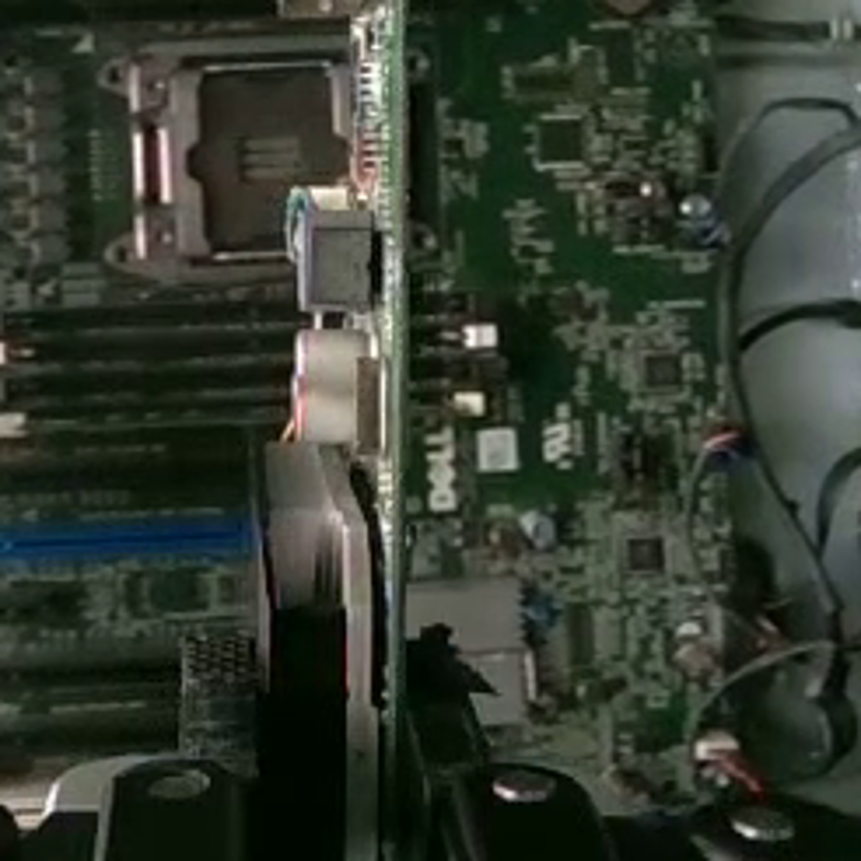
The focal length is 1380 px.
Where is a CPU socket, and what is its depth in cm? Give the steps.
Position in the image: (239, 120)
Edges: (226, 39), (231, 276)
Span in pixels = √((231 − 226)² + (276 − 39)²) = 237 px
True span ≈ 7.4 cm
Distance = focal length × true span ÷ span in pixels = 1380 × 7.4 ÷ 237 = 43.1 cm
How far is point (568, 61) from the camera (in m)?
0.435
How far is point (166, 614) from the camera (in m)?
0.434
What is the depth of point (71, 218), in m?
0.430
